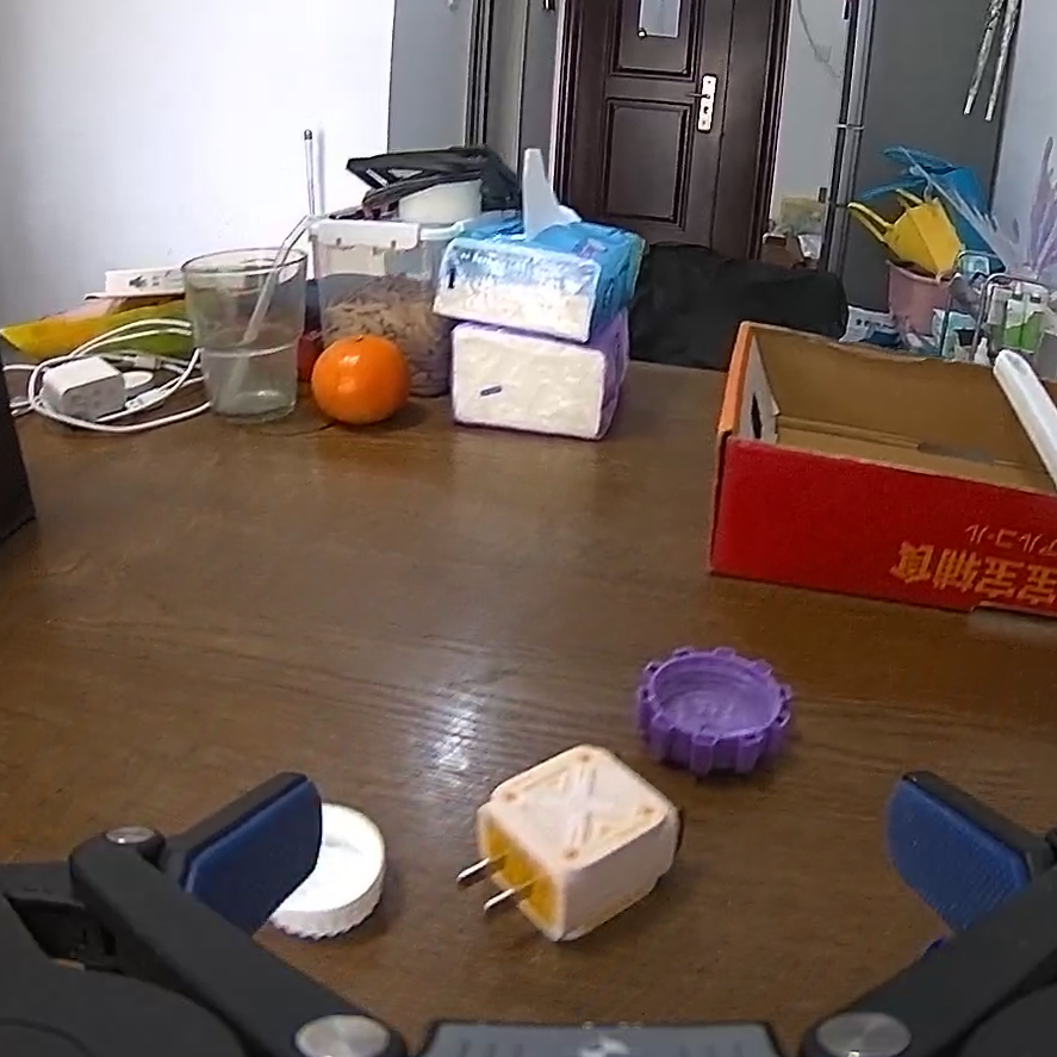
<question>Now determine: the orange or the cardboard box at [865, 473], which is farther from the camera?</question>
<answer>The orange</answer>
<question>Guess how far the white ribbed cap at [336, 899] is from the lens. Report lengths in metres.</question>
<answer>Roughly 0.228 m</answer>
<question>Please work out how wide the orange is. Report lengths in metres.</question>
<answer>Roughly 0.064 m</answer>
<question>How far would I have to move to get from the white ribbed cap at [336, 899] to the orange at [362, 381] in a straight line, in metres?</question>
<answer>Roughly 0.386 m</answer>
